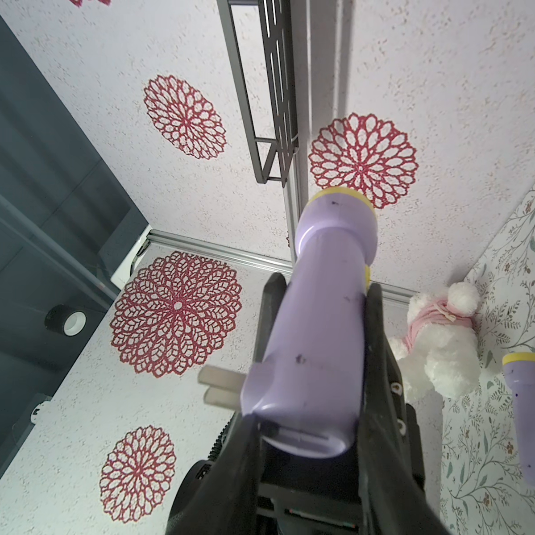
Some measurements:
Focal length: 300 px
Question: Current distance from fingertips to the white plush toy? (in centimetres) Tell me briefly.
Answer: The white plush toy is 41.4 centimetres away.

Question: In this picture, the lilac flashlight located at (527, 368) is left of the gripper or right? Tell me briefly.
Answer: Going by the photo, right.

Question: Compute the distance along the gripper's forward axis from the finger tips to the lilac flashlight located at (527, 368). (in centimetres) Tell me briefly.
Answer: I'd say 18.8 centimetres.

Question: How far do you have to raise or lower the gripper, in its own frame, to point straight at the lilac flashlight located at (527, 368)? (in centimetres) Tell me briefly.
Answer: Go 16.0 centimetres down.

